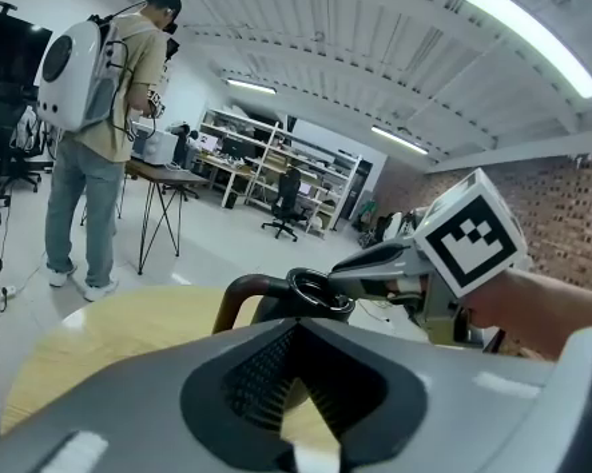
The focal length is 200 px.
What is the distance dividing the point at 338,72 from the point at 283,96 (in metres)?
2.179

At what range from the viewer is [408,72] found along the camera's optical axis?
1.949 m

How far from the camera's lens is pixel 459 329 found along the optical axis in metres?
0.139

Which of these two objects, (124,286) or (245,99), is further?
(245,99)

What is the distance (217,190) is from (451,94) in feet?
15.904

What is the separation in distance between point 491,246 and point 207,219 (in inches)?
118.98

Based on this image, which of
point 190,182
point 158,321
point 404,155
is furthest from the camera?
point 404,155

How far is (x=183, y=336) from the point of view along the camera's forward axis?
0.337 m

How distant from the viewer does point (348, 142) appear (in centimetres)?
431.7

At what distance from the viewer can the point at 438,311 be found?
0.140m

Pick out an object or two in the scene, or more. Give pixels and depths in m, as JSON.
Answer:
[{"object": "teapot", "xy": [287, 294], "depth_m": 0.230}]

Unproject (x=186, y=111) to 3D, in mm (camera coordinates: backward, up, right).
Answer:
(-3646, 2681, -2407)

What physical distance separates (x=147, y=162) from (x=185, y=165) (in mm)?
1859

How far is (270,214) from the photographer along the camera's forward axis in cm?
456.6

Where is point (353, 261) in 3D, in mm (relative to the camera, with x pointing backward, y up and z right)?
(-223, -29, 65)

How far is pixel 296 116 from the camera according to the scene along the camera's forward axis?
14.243 feet

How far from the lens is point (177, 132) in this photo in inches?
104.29

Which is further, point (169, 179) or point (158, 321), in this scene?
point (169, 179)
